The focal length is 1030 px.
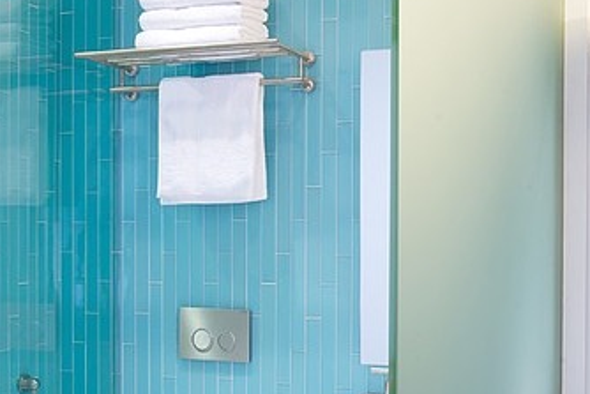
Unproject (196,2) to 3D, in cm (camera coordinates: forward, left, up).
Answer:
(230, 22, 43)

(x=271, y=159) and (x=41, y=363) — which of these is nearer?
(x=41, y=363)

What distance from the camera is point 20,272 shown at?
5.95 feet

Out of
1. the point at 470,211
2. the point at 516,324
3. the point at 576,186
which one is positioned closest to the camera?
the point at 470,211

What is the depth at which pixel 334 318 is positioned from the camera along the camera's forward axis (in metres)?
2.42

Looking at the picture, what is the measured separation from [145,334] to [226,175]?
0.42 m

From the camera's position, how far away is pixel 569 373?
8.88ft

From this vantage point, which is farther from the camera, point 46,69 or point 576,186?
point 576,186

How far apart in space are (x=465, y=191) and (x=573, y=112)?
3.41 ft

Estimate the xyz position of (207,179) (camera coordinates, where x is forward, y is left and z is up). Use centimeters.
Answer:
(236, 20, 4)

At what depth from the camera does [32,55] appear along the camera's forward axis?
195 cm

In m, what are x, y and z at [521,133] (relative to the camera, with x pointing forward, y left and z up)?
(2.23, -0.49, 0.14)

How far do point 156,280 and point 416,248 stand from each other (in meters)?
1.00

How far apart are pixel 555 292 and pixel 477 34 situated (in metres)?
1.00

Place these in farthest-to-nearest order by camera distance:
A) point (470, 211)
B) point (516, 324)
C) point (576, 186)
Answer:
point (576, 186)
point (516, 324)
point (470, 211)

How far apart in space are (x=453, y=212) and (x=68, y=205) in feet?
2.67

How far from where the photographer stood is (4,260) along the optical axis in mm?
1732

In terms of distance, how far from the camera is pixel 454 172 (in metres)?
1.74

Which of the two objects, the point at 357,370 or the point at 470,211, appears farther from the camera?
the point at 357,370

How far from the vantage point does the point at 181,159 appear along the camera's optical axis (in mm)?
2365

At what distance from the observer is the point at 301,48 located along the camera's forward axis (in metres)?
2.44

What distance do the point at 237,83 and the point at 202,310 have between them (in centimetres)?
53

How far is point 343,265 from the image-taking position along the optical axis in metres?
2.42
